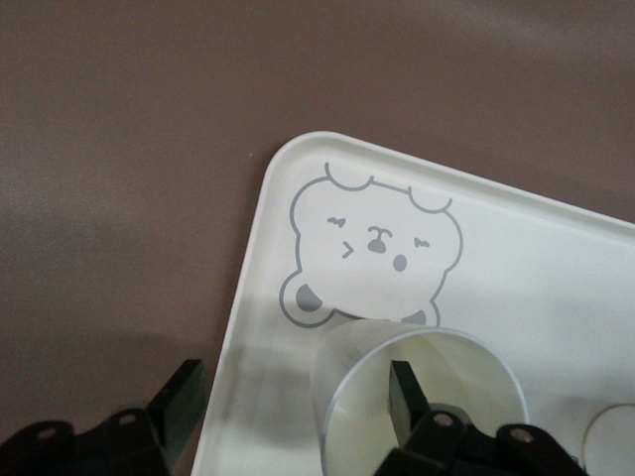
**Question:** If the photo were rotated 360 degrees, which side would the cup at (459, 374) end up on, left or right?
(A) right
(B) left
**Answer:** A

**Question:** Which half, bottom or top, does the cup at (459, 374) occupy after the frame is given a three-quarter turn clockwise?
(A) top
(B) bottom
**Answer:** A

